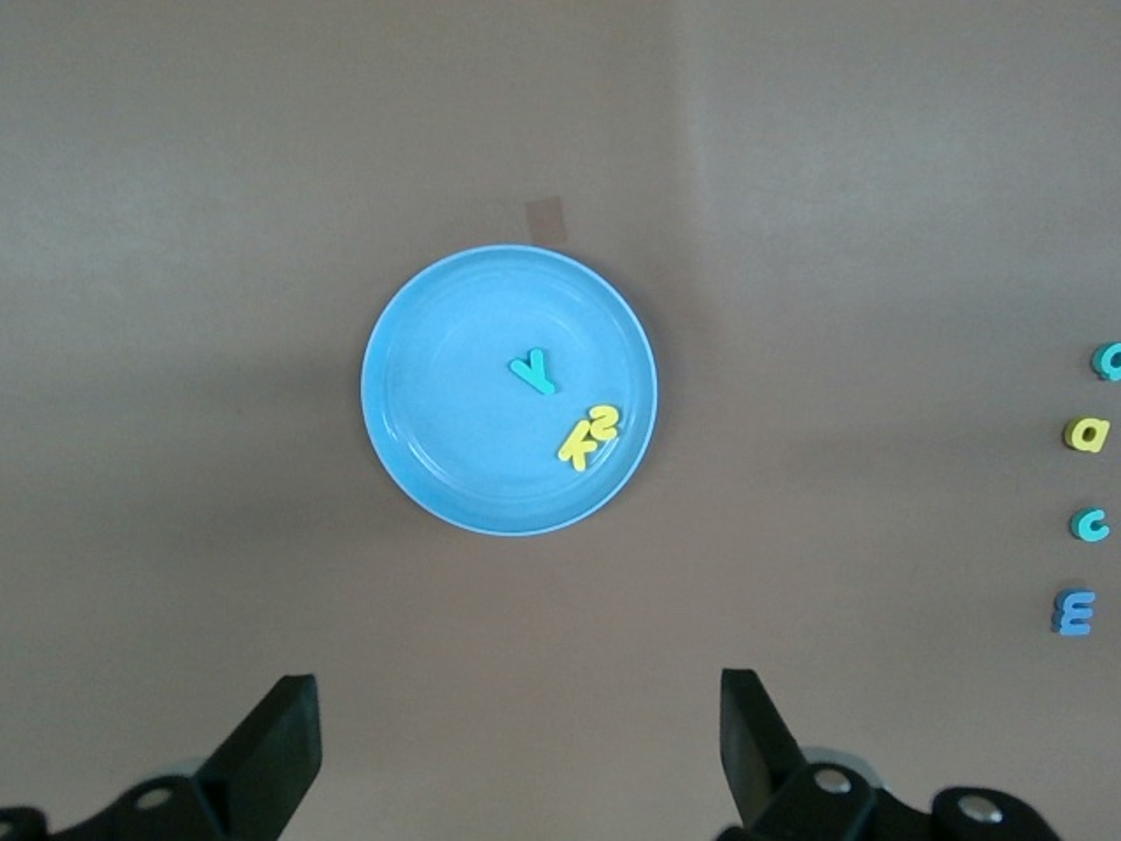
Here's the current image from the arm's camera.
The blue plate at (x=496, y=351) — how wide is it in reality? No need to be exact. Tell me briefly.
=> roughly 197 millimetres
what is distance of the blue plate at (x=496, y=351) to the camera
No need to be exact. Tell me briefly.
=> 466 millimetres, roughly.
